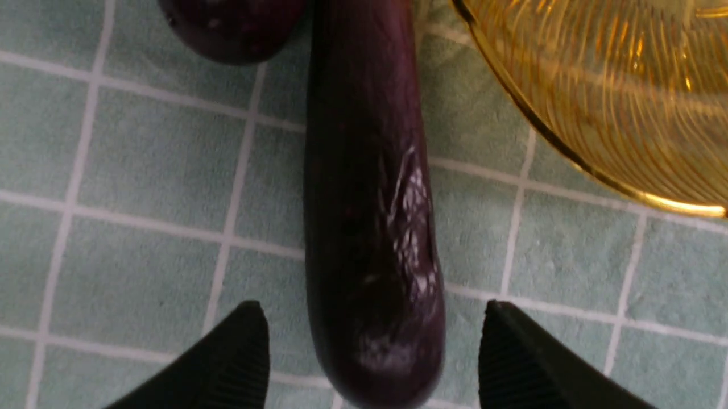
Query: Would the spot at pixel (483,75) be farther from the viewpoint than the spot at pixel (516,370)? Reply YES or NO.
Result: YES
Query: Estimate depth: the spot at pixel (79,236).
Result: Roughly 158 mm
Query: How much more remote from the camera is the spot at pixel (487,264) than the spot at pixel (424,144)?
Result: Roughly 34 mm
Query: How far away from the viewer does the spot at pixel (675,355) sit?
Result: Roughly 192 mm
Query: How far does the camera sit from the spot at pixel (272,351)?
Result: Roughly 168 mm
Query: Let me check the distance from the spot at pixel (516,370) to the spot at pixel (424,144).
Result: Roughly 69 mm
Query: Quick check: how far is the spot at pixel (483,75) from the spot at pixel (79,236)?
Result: Roughly 139 mm
